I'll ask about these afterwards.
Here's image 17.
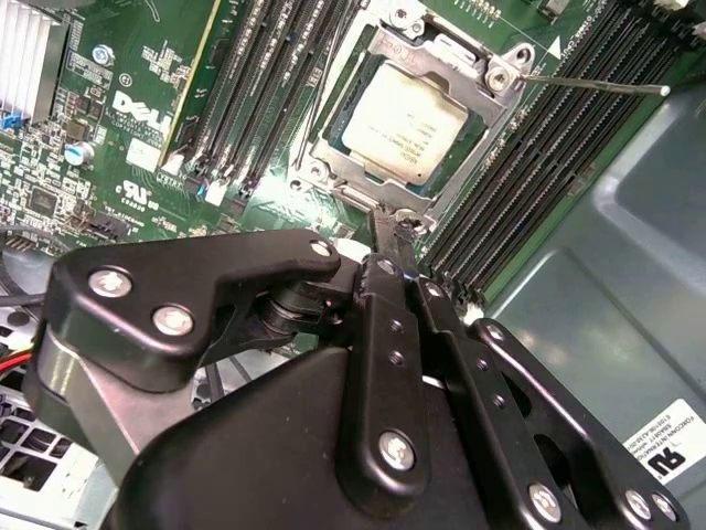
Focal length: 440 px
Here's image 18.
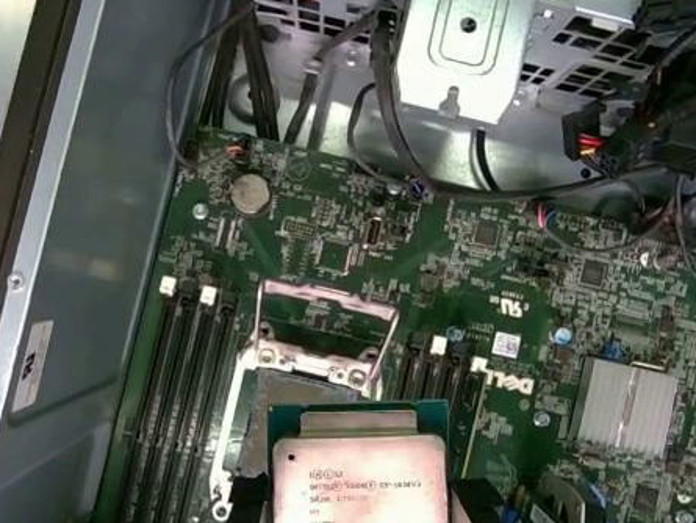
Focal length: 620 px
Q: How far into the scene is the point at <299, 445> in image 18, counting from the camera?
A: 15.0 cm
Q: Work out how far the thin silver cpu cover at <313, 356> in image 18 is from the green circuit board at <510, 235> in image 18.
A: 11.9 cm
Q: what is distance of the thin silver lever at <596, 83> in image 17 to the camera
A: 13.2 cm
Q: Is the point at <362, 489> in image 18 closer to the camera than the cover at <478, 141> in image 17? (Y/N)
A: Y
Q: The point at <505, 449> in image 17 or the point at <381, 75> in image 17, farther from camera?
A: the point at <381, 75> in image 17
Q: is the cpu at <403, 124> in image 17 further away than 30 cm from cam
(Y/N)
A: N
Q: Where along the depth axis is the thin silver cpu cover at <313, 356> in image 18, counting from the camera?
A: 30.8 cm
